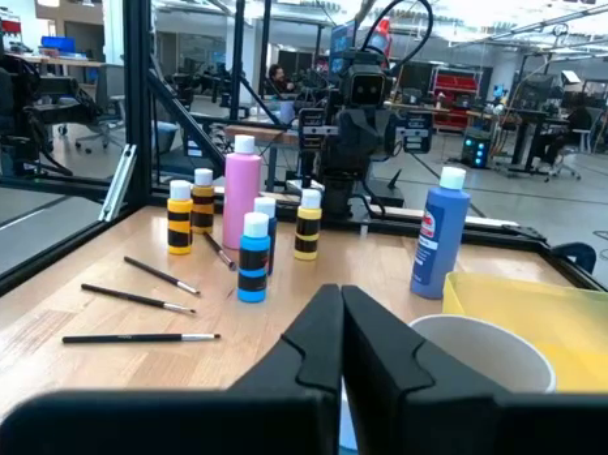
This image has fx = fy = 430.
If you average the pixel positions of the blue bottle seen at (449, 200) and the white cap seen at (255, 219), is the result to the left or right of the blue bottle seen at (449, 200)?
Left

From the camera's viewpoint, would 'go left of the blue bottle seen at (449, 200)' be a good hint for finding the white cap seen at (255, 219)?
Yes

